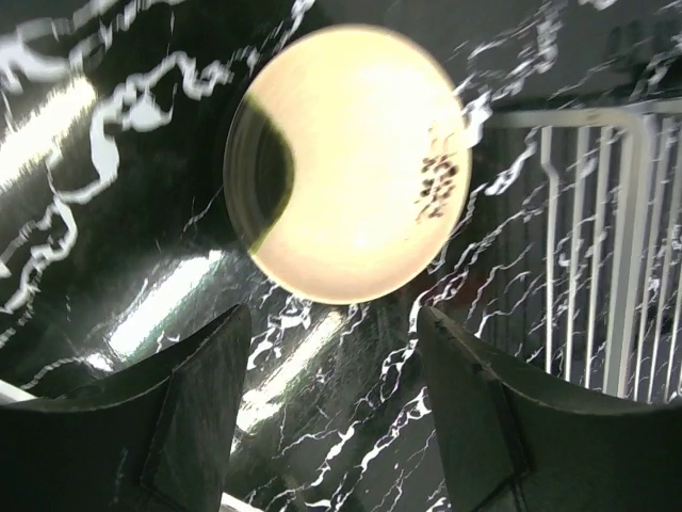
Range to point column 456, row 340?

The camera is separated from point column 456, row 340 by 10.5 centimeters.

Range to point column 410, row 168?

The camera is separated from point column 410, row 168 by 26.1 centimeters.

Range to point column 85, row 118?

The camera is separated from point column 85, row 118 by 18.8 centimeters.

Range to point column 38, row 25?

The camera is separated from point column 38, row 25 by 17.3 centimeters.

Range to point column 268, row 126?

The camera is separated from point column 268, row 126 by 21.8 centimeters.

